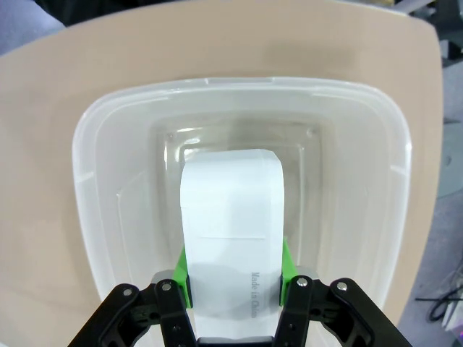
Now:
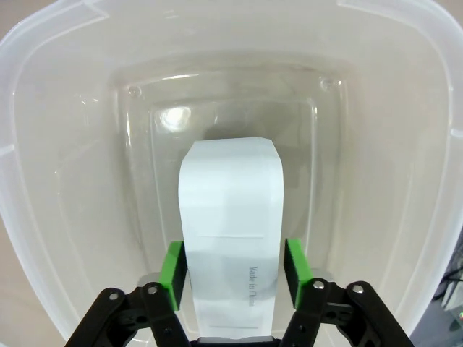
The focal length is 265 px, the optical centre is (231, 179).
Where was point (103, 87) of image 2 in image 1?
[147, 132]
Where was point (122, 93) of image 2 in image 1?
[162, 137]
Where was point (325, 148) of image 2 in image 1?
[310, 180]
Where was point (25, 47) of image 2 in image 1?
[112, 112]
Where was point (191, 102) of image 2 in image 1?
[211, 145]
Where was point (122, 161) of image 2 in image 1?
[158, 187]
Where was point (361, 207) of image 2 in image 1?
[337, 224]
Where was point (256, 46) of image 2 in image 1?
[259, 106]
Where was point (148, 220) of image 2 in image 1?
[176, 232]
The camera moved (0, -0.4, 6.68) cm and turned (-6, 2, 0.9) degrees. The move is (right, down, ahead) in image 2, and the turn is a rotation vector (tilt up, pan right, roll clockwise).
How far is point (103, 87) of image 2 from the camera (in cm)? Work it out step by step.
Same point in image 1: (147, 132)
Lens distortion: too large to triangulate
Estimated depth ≈ 15.6 cm
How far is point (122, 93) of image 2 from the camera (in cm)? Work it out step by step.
Same point in image 1: (162, 137)
Lens distortion: too large to triangulate
Estimated depth ≈ 16.7 cm
